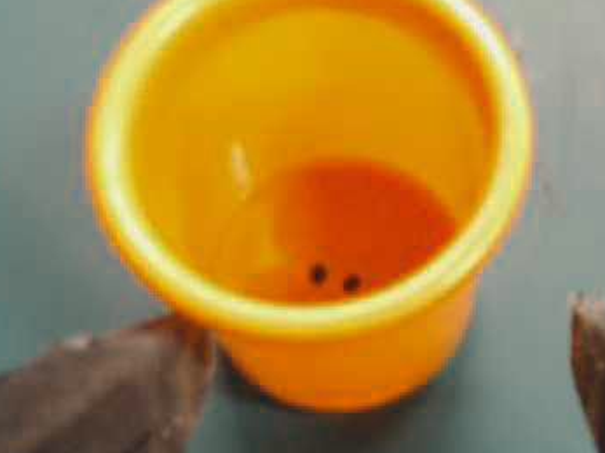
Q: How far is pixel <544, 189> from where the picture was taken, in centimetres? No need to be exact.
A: 20 centimetres.
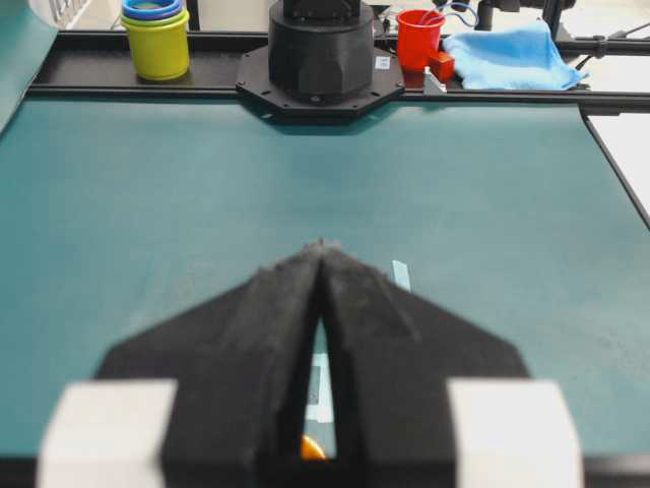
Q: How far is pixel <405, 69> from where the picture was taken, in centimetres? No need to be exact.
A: 91 centimetres.
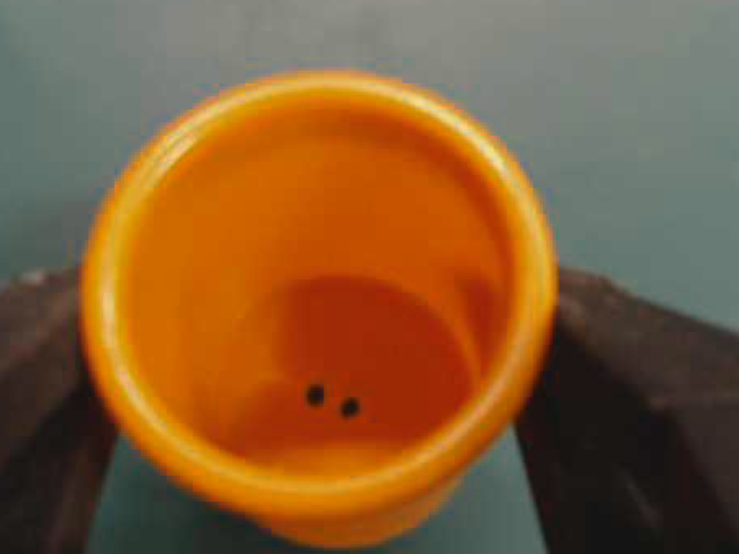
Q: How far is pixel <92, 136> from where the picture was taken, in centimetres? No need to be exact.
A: 21 centimetres.
